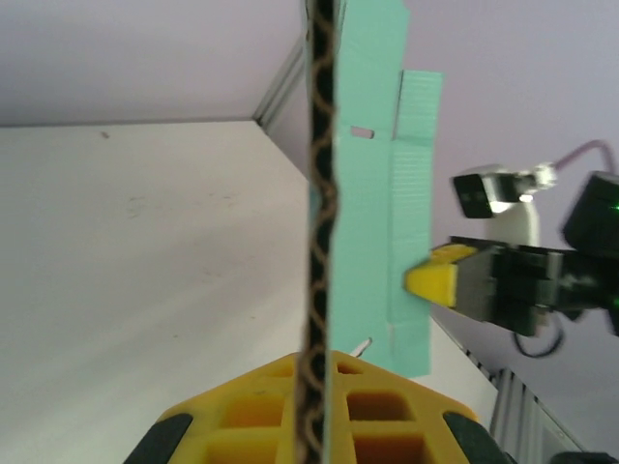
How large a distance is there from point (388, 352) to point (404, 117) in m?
0.16

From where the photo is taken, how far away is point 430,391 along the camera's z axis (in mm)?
69

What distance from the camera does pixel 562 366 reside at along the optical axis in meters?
0.66

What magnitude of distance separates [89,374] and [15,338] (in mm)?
66

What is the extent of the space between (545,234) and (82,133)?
721 mm

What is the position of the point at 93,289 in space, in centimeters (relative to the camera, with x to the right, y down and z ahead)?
(-21.5, 5.8, 38.0)

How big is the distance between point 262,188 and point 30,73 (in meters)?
0.36

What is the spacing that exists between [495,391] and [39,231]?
73.9 cm

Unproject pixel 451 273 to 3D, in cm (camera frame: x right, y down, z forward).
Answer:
(10.1, 2.9, 26.3)

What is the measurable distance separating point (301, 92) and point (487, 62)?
34.1 centimetres

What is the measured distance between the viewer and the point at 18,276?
1.140 feet

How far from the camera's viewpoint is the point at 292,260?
587 millimetres

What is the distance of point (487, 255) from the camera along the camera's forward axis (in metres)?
0.28

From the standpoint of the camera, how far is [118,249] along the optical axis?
42.6 centimetres

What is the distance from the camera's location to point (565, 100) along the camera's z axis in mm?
569

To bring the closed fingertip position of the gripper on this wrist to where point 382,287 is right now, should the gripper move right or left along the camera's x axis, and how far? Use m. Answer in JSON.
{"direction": "right", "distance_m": 0.051}

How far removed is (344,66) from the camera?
8.47 inches

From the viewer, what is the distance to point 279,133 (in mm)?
834

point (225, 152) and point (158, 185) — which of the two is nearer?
point (158, 185)

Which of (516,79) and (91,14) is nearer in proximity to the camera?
(91,14)

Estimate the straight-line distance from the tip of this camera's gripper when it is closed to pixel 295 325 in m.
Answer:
0.42

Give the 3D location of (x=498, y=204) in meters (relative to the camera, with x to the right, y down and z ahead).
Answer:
(0.147, -0.021, 0.288)

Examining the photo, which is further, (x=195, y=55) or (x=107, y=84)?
(x=195, y=55)

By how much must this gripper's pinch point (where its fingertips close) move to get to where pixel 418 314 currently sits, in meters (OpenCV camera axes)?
(0.081, 0.027, 0.188)

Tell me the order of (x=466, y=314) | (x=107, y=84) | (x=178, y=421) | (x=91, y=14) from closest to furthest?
(x=178, y=421) → (x=466, y=314) → (x=91, y=14) → (x=107, y=84)

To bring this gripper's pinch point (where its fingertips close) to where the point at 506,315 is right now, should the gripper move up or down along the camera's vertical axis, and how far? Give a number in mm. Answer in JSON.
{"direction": "down", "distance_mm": 27}

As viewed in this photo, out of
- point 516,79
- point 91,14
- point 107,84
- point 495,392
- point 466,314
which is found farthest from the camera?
point 495,392
